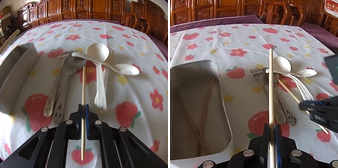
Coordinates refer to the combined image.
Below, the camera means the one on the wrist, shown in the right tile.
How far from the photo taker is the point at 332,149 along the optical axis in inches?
7.79

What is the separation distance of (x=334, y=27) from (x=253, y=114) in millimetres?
1473

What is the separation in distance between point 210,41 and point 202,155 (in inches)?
16.39

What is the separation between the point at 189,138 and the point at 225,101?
0.354ft

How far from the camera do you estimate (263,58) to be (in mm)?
408

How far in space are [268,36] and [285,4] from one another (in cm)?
38.5

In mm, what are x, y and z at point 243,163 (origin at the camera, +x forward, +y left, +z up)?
(63, 7, -44)

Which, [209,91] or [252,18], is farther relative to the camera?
[252,18]

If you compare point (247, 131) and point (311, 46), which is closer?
point (247, 131)

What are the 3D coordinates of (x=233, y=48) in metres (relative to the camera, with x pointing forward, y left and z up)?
(0.443, 0.074, 0.126)

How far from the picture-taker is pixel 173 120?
0.717ft

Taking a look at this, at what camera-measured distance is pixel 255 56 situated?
16.18 inches

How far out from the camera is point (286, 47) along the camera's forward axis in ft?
1.61

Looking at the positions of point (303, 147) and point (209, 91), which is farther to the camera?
point (209, 91)

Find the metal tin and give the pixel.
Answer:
(225, 120)

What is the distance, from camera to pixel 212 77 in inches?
12.10

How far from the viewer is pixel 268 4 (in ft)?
3.30

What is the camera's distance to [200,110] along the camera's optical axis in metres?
0.24
